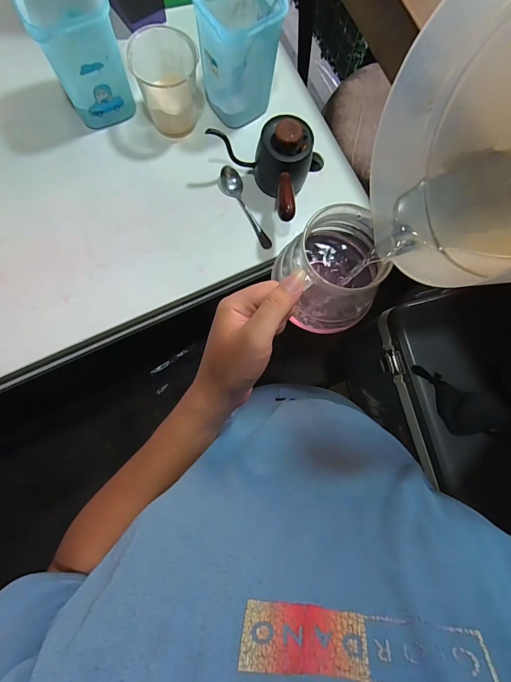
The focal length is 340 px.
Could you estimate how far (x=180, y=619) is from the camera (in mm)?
154

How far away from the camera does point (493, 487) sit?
1.888ft

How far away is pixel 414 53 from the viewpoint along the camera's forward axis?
211 millimetres

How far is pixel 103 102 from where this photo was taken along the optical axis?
0.479 metres

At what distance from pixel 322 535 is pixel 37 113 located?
0.634 meters

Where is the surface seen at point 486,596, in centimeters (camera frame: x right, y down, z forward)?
(11.5, 12.7, 16.9)

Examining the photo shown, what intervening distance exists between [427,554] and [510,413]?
0.503m

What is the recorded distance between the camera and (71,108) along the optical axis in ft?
1.641

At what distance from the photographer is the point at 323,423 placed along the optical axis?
0.325 m

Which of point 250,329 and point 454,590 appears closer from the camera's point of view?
point 454,590

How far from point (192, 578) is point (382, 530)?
0.114m

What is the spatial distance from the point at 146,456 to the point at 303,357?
1.150 meters

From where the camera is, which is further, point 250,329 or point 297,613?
point 250,329

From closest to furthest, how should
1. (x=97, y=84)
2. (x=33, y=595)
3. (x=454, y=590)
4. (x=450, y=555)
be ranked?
1. (x=454, y=590)
2. (x=450, y=555)
3. (x=33, y=595)
4. (x=97, y=84)

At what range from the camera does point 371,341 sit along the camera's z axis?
849 millimetres

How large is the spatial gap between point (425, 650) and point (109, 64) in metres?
0.629

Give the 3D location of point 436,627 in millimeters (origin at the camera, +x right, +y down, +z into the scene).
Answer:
(80, 126, 150)

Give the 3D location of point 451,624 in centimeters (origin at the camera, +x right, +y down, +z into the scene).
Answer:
(8.8, 12.8, 15.3)

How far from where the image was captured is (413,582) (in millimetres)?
171

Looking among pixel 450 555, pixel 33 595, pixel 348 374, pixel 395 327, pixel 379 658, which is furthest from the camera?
pixel 348 374

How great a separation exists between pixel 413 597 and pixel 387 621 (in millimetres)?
19

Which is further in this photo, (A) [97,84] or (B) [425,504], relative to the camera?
(A) [97,84]

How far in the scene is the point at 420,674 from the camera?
136mm
